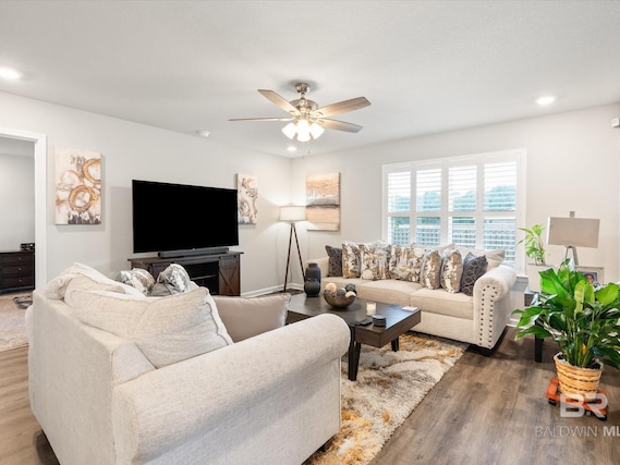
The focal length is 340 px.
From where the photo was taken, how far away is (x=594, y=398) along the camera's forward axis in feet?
6.99

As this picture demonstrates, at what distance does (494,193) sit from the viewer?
4.20m

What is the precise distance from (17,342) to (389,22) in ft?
14.6

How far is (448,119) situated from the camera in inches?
157

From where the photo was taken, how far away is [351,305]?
3157 mm

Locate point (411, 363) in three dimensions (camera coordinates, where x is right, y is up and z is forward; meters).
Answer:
(0.87, -1.12, 2.92)

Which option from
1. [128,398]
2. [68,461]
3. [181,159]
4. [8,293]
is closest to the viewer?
[128,398]

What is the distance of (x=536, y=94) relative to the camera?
10.5ft

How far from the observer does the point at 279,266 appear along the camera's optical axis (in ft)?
20.5

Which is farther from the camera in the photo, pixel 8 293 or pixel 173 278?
pixel 8 293

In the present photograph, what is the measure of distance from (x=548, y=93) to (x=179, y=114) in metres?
3.83

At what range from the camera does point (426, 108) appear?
11.9 feet

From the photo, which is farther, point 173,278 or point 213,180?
point 213,180

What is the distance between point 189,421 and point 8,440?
1754mm

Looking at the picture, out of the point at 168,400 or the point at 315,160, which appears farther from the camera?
the point at 315,160

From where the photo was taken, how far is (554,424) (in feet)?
6.75

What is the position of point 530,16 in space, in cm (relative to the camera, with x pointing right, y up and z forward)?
(133, 130, 203)

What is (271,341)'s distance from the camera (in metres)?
1.42

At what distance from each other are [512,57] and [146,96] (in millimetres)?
3243

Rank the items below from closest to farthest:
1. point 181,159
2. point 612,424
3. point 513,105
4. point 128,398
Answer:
1. point 128,398
2. point 612,424
3. point 513,105
4. point 181,159

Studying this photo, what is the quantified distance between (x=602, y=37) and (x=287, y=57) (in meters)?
2.14

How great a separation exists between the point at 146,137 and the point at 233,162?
4.42ft

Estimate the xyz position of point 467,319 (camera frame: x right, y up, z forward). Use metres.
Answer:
(1.52, -0.84, 3.24)
